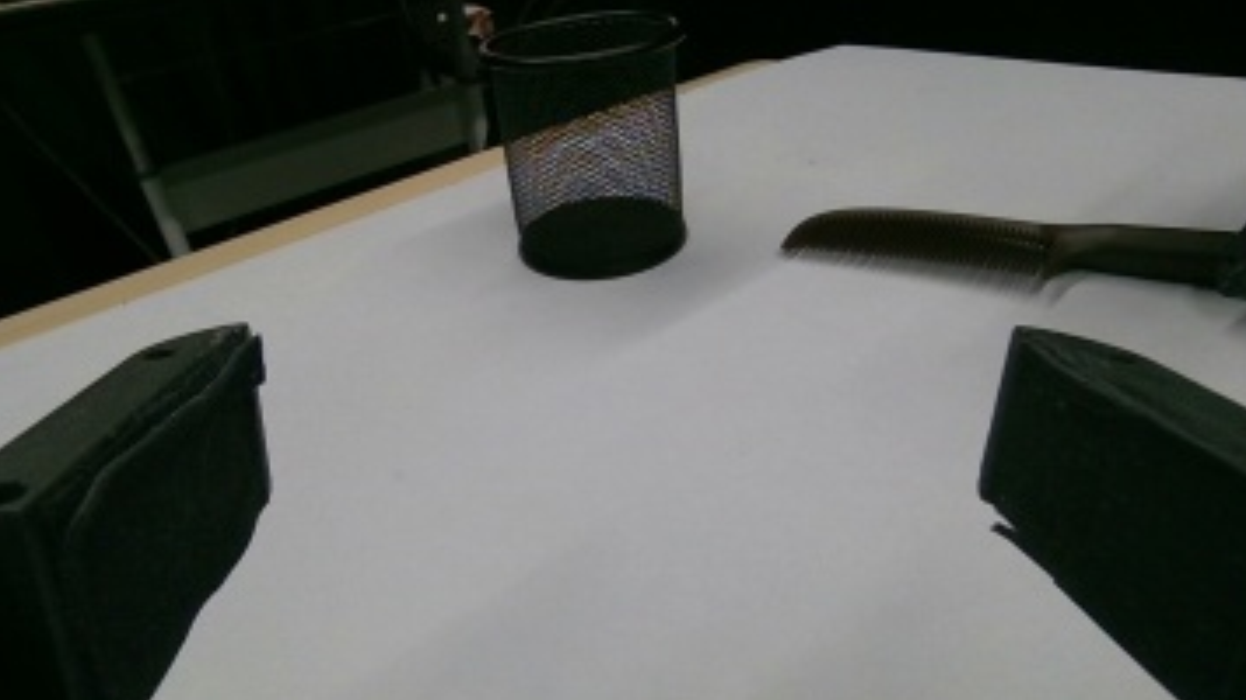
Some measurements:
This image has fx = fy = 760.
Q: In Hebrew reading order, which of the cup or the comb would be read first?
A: the comb
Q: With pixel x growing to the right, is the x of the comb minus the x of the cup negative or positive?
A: positive
